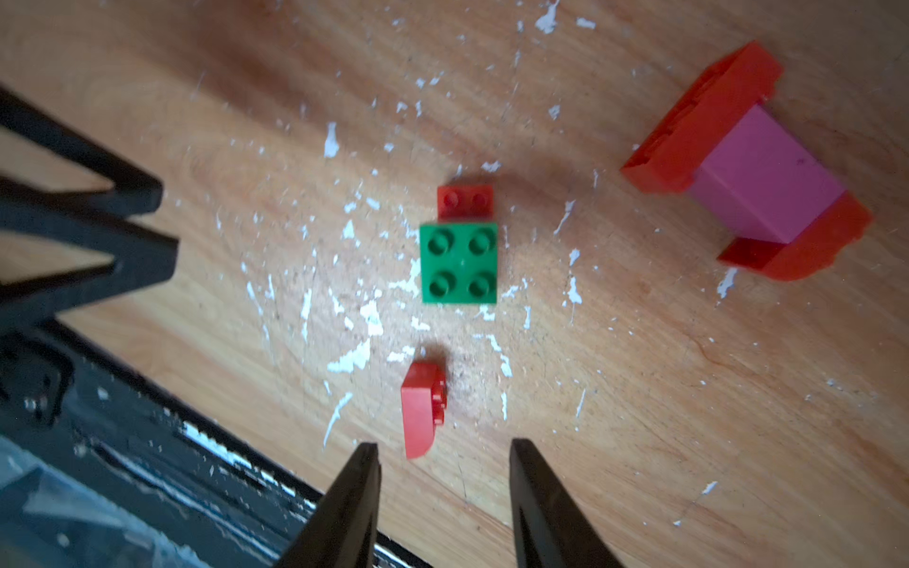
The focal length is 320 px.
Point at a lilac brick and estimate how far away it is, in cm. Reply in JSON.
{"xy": [762, 184], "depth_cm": 15.2}
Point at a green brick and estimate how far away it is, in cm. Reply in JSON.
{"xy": [459, 257], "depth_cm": 12.8}
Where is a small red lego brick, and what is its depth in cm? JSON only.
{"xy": [424, 397], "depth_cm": 19.6}
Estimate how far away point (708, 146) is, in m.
0.151
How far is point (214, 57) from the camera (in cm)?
20.0
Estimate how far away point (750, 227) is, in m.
0.166
